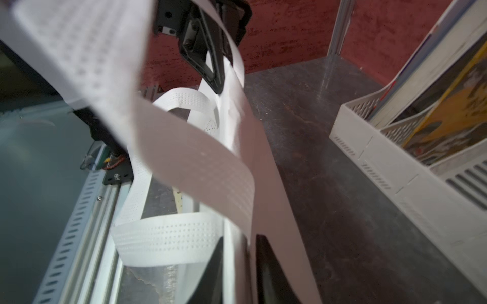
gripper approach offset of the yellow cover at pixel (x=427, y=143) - 19.4cm
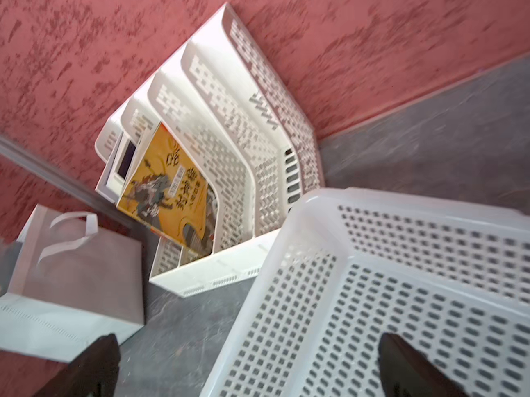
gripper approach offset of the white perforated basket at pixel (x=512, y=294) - 12.6cm
